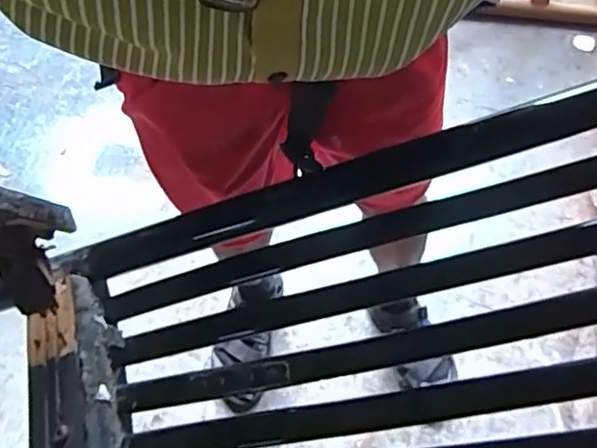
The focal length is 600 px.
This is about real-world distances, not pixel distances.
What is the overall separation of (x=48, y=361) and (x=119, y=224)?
0.676 metres

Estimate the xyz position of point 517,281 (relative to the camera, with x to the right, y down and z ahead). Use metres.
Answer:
(0.192, 0.043, 0.556)

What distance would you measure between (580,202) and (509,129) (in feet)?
0.282

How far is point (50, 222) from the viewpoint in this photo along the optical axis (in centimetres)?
57.2

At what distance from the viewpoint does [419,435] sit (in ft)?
1.812

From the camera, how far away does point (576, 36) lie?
1.572 metres

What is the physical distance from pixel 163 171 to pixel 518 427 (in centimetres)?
38.5

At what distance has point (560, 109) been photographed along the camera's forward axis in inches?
20.63

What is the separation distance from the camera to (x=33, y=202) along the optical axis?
0.553m

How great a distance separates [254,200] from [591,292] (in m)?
0.311

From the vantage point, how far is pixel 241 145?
0.579 metres

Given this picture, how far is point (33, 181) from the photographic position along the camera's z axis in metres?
1.314

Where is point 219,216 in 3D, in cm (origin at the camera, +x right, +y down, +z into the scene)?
(-8.4, -1.5, 62.7)

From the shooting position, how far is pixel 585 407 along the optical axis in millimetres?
510

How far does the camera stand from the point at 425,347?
0.570 meters

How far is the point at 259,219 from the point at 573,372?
29.9 cm

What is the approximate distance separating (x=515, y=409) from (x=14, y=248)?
0.463 m

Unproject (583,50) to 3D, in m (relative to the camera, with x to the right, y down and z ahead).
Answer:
(0.759, -0.475, 1.560)

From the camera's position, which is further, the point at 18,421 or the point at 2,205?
the point at 18,421
